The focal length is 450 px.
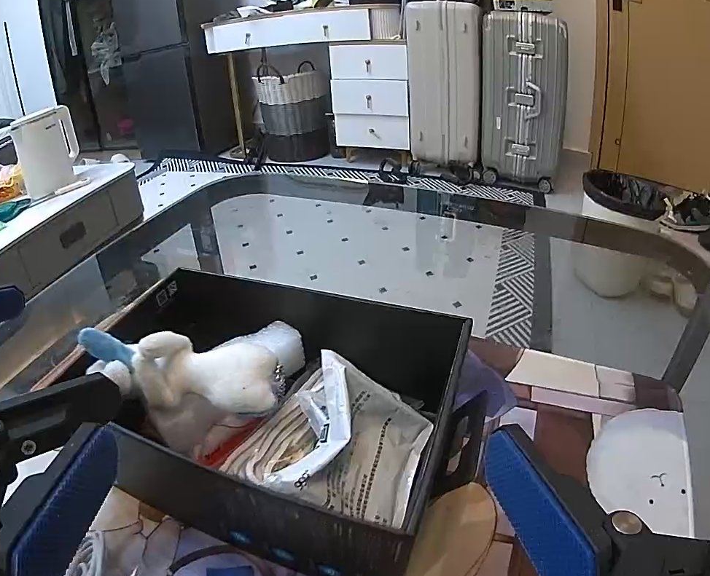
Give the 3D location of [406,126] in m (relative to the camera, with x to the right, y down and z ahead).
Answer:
(0.232, -0.694, 1.838)

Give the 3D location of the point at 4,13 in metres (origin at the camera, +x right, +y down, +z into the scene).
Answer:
(-2.486, -2.102, 2.054)

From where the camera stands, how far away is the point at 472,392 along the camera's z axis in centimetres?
27.0

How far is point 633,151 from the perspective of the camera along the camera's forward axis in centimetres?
189.7

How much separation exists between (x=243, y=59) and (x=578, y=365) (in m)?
2.351

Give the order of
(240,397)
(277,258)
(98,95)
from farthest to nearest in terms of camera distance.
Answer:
1. (98,95)
2. (277,258)
3. (240,397)

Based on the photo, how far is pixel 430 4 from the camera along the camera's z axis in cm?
148.6

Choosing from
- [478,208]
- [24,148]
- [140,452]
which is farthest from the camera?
[24,148]

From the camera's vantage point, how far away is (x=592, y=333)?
1.088 feet

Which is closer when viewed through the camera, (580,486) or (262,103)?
(580,486)

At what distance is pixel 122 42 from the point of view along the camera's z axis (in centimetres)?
199.4

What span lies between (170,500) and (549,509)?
0.168 meters

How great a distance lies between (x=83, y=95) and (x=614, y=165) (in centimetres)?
321.8

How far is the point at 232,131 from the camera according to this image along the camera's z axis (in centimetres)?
230.8

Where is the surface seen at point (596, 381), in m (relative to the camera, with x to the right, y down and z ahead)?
(0.169, 0.062, 0.273)

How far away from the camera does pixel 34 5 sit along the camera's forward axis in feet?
6.538

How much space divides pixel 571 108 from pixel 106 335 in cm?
230.5

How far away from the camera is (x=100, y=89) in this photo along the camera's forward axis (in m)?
2.295

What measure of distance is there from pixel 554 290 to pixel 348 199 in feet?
0.930

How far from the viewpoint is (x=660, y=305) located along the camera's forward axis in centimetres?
36.1

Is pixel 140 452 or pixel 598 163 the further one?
pixel 598 163

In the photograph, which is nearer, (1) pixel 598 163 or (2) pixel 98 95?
(1) pixel 598 163

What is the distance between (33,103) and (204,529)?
3.565 metres
